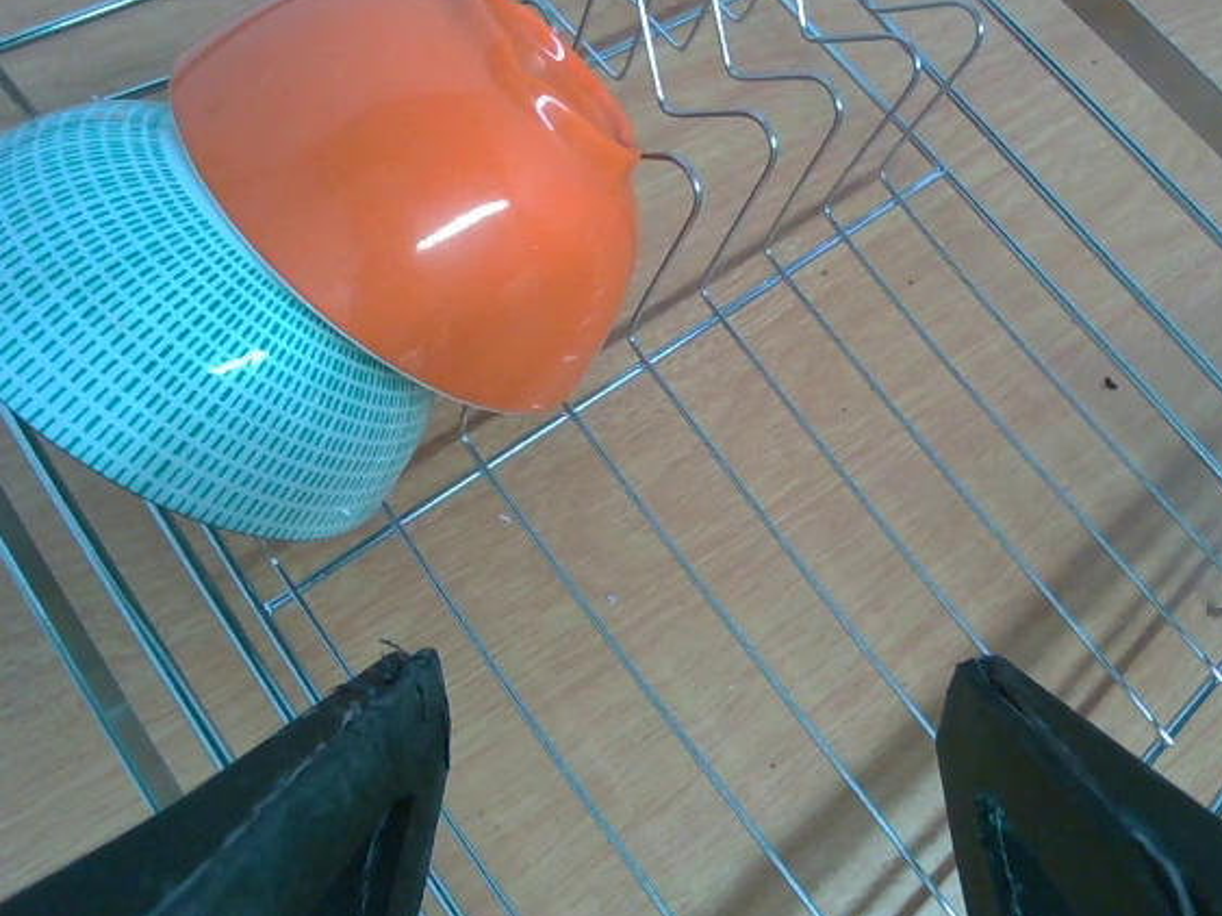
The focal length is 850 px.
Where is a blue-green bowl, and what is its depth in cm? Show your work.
Location: (153, 365)
Endpoints: (57, 445), (258, 257)
Size in the image = √((258 − 57)² + (445 − 257)²) = 275 px
True size ≈ 4.7 cm
Depth = focal length × true size / size in the image = 850 × 4.7 / 275 = 14.5 cm
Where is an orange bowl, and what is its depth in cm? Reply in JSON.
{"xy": [413, 192], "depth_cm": 16.7}
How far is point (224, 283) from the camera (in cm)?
15.5
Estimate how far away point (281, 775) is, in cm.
6.4
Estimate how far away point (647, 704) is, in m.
0.26
